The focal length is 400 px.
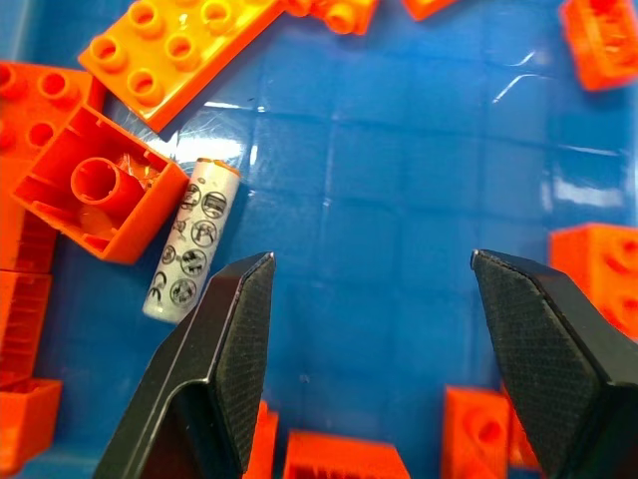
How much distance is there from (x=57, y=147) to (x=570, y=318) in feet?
0.405

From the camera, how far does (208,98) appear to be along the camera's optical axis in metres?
0.132

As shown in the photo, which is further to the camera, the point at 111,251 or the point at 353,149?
the point at 353,149

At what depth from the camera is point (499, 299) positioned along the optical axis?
90 mm

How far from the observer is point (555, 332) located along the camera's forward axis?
0.221 ft

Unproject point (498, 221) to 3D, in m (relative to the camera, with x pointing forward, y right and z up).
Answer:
(0.133, 0.063, 0.006)

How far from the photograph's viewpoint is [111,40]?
0.389ft

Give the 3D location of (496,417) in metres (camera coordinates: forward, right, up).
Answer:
(0.110, 0.051, -0.050)

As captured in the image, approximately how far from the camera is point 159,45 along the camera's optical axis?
0.407 ft

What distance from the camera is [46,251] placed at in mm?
115

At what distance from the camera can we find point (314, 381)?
120 mm

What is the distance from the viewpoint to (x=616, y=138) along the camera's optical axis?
14.1 centimetres

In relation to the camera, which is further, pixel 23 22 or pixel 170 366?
pixel 23 22

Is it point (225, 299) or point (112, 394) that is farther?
point (112, 394)

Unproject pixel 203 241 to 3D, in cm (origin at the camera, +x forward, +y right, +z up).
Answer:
(11.5, -3.2, -0.1)

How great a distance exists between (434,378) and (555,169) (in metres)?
0.085

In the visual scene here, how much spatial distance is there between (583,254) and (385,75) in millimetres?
86

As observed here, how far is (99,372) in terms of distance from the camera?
0.381ft

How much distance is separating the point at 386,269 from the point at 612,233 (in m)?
0.066

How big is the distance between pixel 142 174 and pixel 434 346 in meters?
0.104

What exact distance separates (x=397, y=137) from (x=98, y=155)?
95 millimetres

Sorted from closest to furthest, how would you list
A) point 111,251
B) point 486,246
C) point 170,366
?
point 170,366 → point 111,251 → point 486,246

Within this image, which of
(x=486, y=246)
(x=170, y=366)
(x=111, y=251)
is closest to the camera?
(x=170, y=366)
